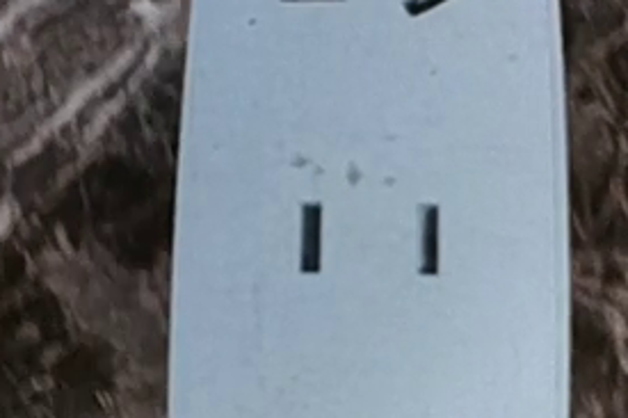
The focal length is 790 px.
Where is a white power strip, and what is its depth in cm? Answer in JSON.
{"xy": [368, 350], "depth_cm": 8.3}
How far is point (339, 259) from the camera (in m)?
0.085
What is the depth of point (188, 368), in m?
0.084
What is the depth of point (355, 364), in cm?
8.3
